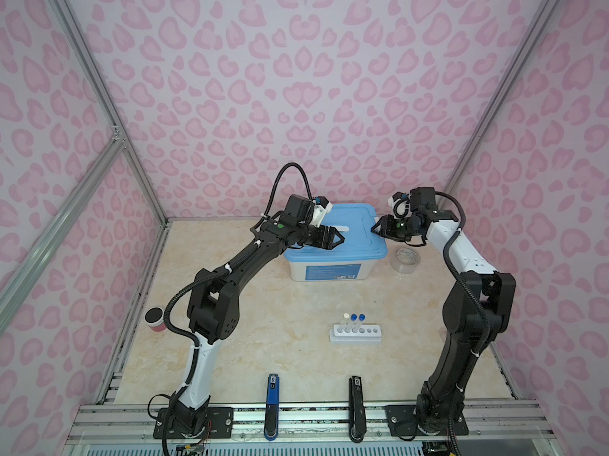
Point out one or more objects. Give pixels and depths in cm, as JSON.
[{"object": "cork stoppered test tube", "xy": [346, 316], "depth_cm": 76.9}, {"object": "blue plastic bin lid", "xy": [355, 221], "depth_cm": 96.6}, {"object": "pink jar black lid", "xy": [153, 317], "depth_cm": 88.5}, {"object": "black stapler", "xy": [357, 420], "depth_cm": 69.8}, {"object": "blue stapler", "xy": [271, 418], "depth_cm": 70.9}, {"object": "aluminium base rail", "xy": [493, 426], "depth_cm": 74.2}]
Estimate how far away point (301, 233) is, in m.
0.777
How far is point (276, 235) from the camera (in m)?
0.676
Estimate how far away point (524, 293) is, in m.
0.829
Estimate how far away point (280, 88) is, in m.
0.869
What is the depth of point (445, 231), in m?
0.640
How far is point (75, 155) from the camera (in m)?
0.775
